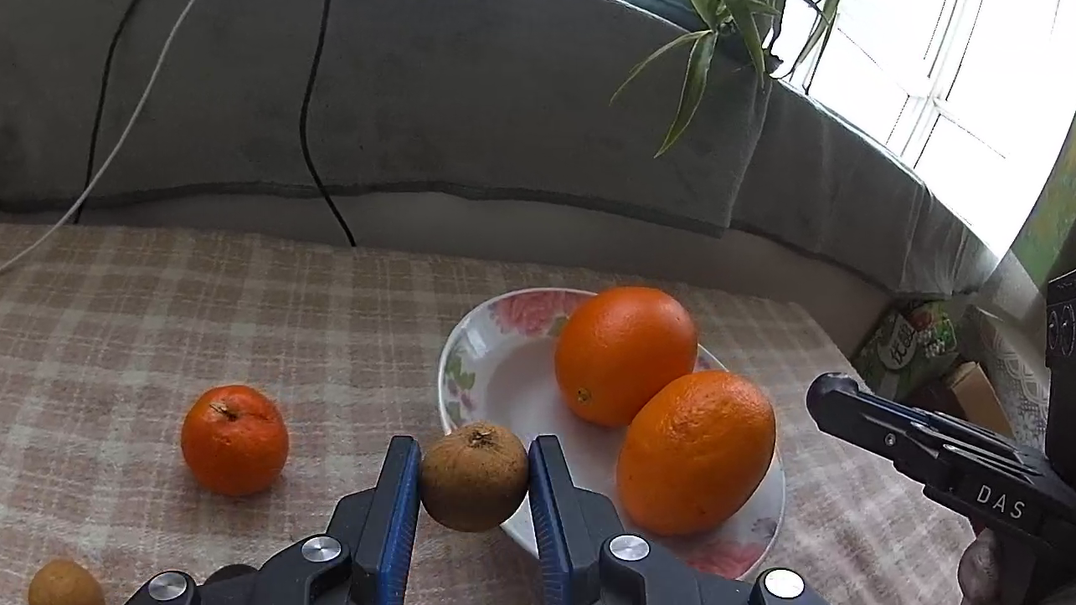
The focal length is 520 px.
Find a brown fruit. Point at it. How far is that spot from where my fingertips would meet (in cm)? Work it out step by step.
Where the fingertips would meet: at (475, 453), depth ≈ 13.1 cm
Brown fruit: at (473, 474), depth ≈ 10.7 cm
Forward = object depth - fingertip depth = 10.7 - 13.1 = -2.4 cm
Right of the fingertips ≈ 0.0 cm
Down from the fingertips ≈ -0.2 cm
Straight-line distance = √(forward² + right² + down²) = √((-2.4)² + 0.0² + (-0.2)²) = 2.4 cm
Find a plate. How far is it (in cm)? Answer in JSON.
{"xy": [496, 364], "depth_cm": 24.1}
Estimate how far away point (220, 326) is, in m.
0.235
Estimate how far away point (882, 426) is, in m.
0.154
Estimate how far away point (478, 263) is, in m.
0.346
